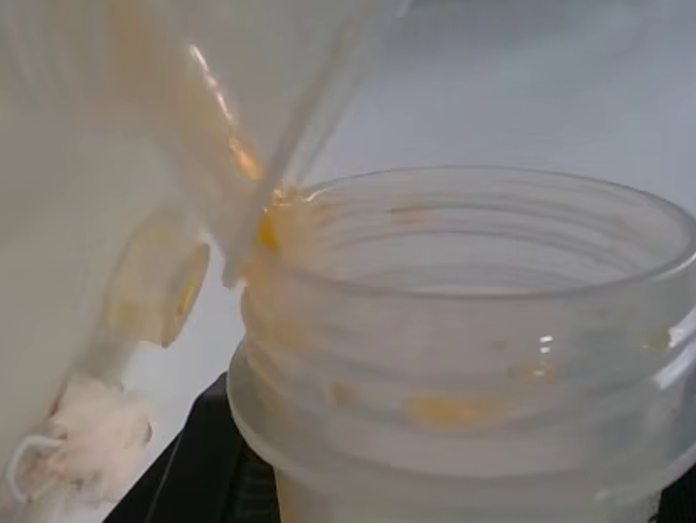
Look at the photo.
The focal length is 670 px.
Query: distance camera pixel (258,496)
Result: 68 mm.
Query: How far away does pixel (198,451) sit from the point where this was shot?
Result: 69 mm.
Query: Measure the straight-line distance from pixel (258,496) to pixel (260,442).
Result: 6 mm.
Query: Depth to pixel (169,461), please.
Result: 68 mm.
